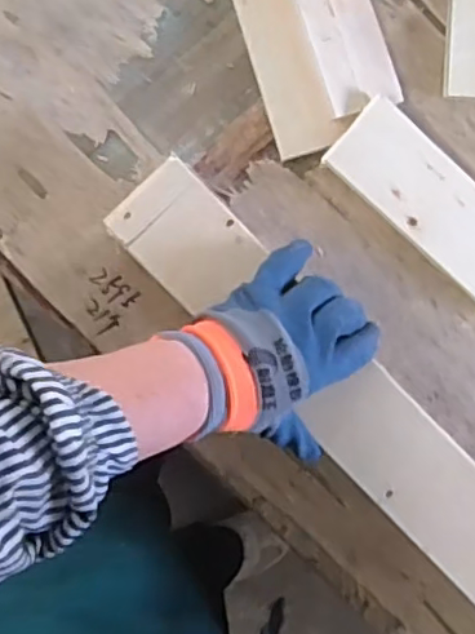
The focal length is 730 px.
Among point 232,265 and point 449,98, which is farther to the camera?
point 449,98

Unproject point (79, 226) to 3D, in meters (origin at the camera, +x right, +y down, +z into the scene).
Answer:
(-0.127, -0.074, 0.586)

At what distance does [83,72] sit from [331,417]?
1.085 feet

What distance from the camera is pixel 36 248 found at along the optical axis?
58.8cm

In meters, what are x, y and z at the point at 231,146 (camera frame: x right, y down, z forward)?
(-0.005, -0.140, 0.586)

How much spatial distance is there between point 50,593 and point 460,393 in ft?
1.14

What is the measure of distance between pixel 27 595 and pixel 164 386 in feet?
0.74

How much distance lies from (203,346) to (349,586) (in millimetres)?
279

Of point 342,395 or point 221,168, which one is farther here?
point 221,168

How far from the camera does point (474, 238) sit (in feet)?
1.90

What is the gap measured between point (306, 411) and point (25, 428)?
23.0cm

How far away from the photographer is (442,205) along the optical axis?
1.867 ft

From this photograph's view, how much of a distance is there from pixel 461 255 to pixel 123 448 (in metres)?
0.32

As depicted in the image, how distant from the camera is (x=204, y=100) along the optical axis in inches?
22.99

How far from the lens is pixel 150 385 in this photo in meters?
0.42

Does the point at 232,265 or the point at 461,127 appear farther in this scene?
the point at 461,127

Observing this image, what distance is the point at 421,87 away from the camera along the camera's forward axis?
0.59 metres

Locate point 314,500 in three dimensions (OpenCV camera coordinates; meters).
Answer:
(0.063, 0.147, 0.618)

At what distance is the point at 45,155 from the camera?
22.90 inches

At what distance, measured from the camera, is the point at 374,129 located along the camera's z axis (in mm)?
554

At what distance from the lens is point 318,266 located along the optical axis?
596mm
